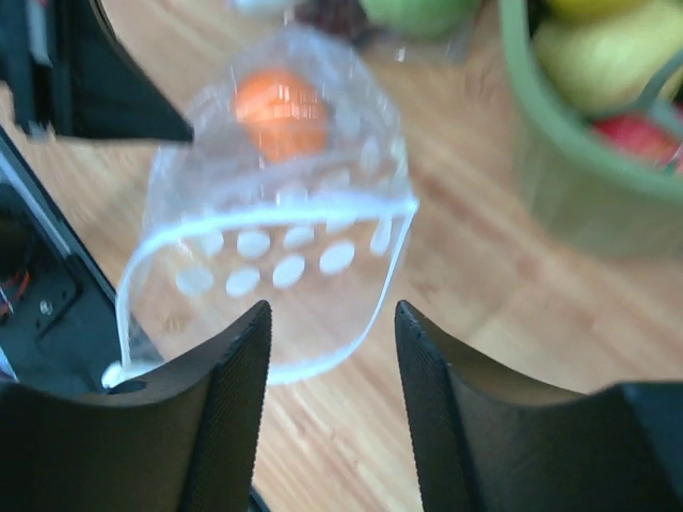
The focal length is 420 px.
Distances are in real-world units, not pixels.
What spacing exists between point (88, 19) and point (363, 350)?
0.274 m

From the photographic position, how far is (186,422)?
0.207 ft

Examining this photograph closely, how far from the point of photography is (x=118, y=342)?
1.254 feet

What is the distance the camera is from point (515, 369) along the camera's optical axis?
28.3cm

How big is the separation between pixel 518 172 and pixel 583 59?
0.319ft

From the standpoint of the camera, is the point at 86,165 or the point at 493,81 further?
the point at 86,165

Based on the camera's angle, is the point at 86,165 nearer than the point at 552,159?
No

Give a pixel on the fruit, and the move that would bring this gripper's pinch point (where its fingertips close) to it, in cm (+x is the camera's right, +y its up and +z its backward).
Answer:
(280,112), offset (-4.1, 12.4, -15.4)

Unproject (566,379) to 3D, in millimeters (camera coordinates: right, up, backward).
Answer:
(153, -83, -273)

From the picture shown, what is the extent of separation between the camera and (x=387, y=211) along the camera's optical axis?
33.3 cm

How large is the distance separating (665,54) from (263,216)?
26.8 centimetres

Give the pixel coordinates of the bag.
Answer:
(280, 219)

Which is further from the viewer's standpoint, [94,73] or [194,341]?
[194,341]

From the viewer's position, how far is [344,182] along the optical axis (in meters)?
0.336

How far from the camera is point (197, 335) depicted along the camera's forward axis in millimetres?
362

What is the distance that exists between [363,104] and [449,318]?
19.0 centimetres

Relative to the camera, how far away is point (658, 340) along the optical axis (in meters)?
0.262

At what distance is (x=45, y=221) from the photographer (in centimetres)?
45.1

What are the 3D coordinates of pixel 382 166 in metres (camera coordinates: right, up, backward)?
(0.037, 0.071, -0.339)
